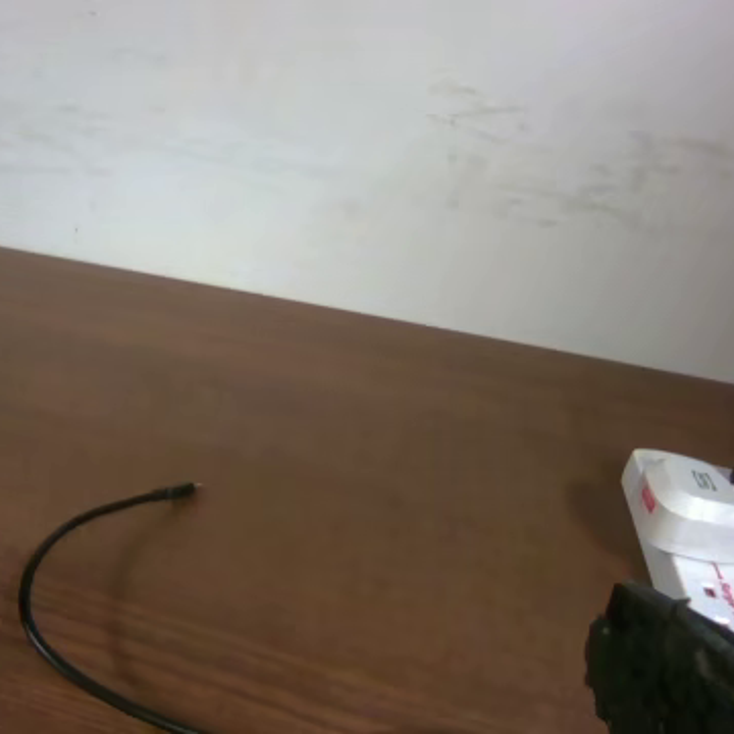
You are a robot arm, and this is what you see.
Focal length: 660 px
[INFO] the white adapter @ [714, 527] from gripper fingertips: 31.6 cm
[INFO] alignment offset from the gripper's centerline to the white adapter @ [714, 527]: 21.0 cm right / 13.7 cm down
